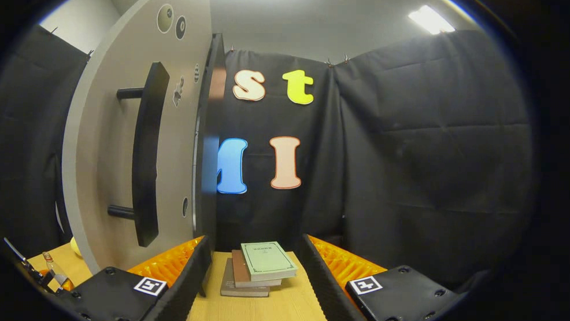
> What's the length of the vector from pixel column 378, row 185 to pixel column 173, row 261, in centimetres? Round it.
about 80cm
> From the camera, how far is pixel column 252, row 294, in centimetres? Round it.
about 43cm
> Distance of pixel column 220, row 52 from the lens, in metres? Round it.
about 0.43m
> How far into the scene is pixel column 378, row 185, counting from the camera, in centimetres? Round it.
about 72cm
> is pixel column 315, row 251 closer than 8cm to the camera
no
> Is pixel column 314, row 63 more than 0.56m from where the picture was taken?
yes
